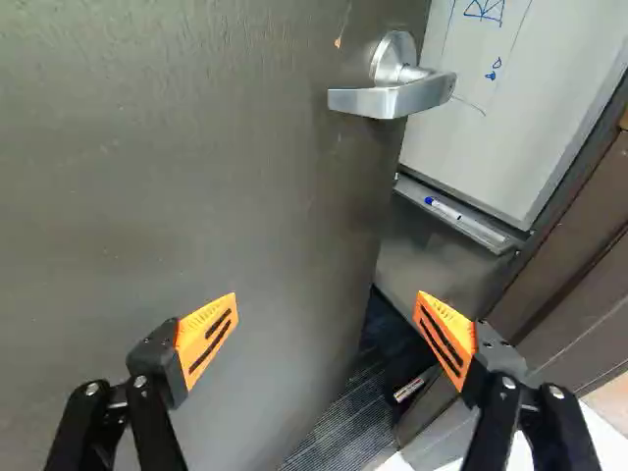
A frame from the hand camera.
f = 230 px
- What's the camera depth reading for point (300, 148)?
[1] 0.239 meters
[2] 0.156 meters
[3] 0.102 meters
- 1
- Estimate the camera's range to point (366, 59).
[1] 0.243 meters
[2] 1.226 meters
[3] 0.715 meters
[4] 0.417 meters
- 1
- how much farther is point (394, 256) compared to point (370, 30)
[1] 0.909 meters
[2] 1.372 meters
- 1
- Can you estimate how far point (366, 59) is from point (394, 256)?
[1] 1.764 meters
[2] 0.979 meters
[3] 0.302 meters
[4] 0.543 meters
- 2
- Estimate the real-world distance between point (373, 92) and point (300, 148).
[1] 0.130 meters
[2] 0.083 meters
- 2
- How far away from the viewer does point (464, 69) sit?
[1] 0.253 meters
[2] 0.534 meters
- 2
